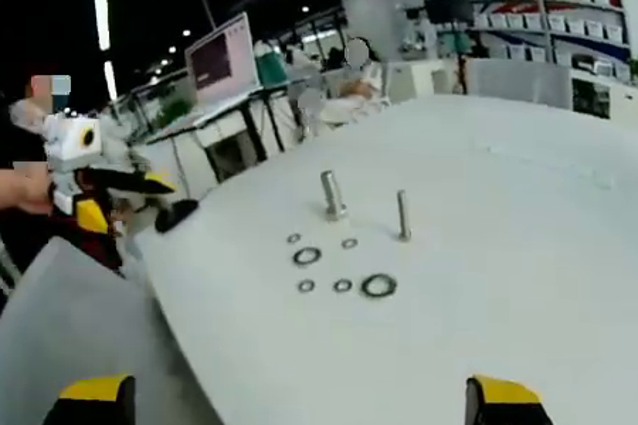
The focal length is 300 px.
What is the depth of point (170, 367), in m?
0.276
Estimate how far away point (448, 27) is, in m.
2.703
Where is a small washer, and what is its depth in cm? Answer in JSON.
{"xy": [380, 278], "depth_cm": 28.9}
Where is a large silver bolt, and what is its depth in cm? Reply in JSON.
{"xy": [336, 208], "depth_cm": 40.3}
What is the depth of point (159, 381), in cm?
25.8
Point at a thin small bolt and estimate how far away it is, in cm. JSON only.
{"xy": [403, 194], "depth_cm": 30.2}
